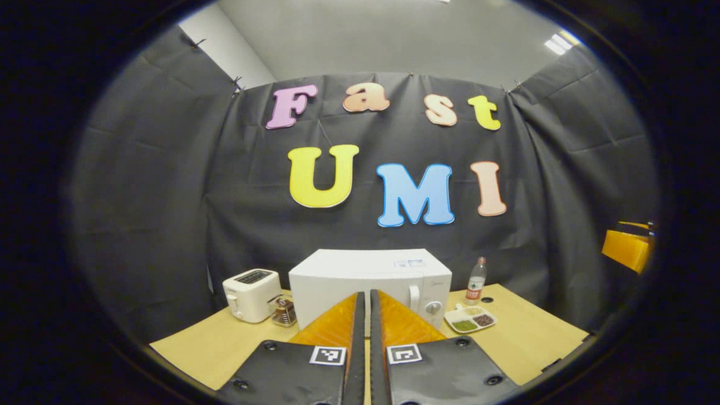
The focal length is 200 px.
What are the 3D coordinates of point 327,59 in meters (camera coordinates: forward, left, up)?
(1.804, 0.410, 2.014)

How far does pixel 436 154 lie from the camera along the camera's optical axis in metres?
0.902

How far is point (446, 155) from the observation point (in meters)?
0.900

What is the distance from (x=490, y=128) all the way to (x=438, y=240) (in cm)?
82.1

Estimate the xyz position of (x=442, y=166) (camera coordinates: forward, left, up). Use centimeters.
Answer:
(89.1, -40.5, 20.1)

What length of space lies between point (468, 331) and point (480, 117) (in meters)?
1.223

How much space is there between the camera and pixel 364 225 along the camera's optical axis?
0.871 metres

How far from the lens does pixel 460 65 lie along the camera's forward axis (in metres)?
1.518

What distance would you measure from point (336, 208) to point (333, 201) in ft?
0.122

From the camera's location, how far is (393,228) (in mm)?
865

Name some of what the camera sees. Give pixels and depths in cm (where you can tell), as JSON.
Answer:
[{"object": "small jar", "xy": [284, 312], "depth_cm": 52.4}, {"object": "white microwave", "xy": [337, 276], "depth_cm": 46.0}, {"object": "white toaster", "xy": [251, 294], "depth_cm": 51.3}, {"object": "bottle", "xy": [476, 280], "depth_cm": 60.2}, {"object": "wooden table", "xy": [214, 346]}]

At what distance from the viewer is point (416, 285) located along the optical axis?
451mm

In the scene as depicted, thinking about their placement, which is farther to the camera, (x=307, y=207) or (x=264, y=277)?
(x=307, y=207)

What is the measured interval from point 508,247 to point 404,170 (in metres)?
0.719

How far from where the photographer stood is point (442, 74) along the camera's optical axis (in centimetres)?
180.2

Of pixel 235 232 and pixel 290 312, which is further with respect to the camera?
pixel 235 232

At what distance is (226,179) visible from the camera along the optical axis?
2.889ft

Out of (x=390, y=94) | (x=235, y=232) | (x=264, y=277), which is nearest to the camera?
(x=264, y=277)
